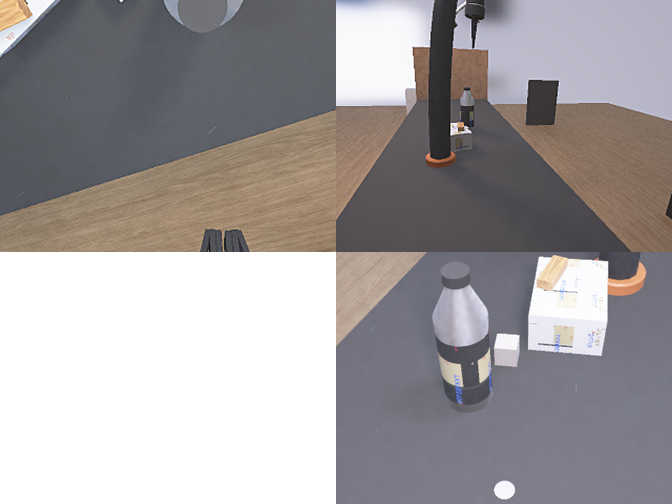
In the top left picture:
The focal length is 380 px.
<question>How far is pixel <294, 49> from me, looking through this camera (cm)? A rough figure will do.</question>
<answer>Somewhere near 44 centimeters.</answer>
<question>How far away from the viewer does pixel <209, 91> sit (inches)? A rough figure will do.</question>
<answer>Close to 19 inches.</answer>
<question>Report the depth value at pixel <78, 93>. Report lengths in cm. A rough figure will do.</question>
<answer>49 centimeters, roughly.</answer>
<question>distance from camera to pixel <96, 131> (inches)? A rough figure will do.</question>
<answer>Estimated at 20 inches.</answer>
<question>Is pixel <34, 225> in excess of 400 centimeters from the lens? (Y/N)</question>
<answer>N</answer>
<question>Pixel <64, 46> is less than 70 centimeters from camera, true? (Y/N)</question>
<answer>Y</answer>
